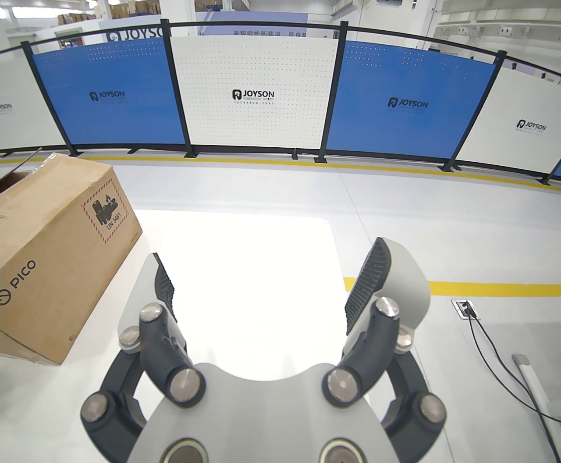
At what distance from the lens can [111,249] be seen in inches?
15.28

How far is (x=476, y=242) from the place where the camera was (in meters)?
1.478

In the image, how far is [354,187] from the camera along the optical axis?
1978 mm

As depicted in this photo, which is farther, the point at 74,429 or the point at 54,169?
the point at 54,169

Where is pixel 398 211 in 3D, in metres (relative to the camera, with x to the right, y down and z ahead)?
(1.030, -0.212, 1.724)

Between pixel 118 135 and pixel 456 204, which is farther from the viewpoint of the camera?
pixel 118 135

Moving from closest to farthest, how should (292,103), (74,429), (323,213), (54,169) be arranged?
(74,429) < (54,169) < (323,213) < (292,103)

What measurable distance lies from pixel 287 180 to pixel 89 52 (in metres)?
2.230

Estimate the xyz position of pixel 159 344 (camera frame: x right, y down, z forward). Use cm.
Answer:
(-3.8, 3.6, 7.1)

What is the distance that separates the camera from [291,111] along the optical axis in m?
2.125

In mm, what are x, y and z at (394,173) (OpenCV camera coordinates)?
(1284, -673, 2207)

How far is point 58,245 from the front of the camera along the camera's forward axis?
27.9cm

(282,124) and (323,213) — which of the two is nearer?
(323,213)

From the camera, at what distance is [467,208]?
70.43 inches

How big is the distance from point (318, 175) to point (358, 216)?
2.244 feet

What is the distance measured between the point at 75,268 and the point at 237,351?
0.273m

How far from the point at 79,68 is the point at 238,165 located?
5.928 ft

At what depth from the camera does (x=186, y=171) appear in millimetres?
2117

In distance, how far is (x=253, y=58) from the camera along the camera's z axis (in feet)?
5.980

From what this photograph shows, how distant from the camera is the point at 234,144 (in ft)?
7.837

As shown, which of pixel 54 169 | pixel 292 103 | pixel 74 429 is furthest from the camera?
pixel 292 103

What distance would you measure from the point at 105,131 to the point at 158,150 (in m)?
0.589

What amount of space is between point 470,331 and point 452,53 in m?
2.328
